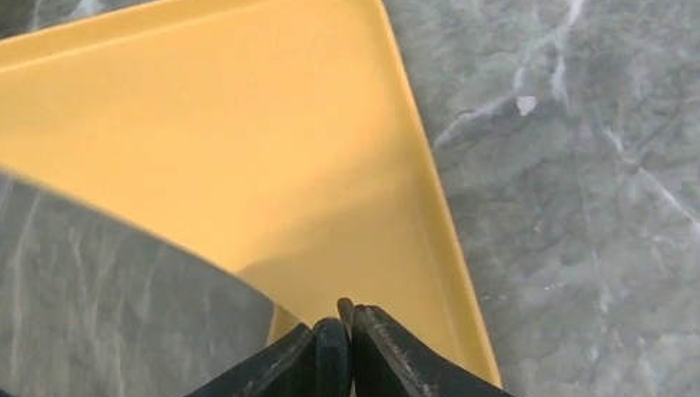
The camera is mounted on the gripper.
Input: What is the depth value of the spot at pixel (674,29)?
Output: The spot at pixel (674,29) sits about 27.9 cm away.
Input: What is the depth value of the spot at pixel (577,85)?
Output: I'd estimate 27.0 cm.
Input: how far is the spot at pixel (415,316) from the yellow tray at (224,144) in real life
Output: Estimated: 10.5 cm.
Input: How far away from the viewer does the yellow tray at (224,144) sit?
Output: Somewhere near 25.8 cm.
Input: Where along the depth axis is the spot at pixel (229,346), counting from the camera?
Output: It's roughly 22.6 cm from the lens.
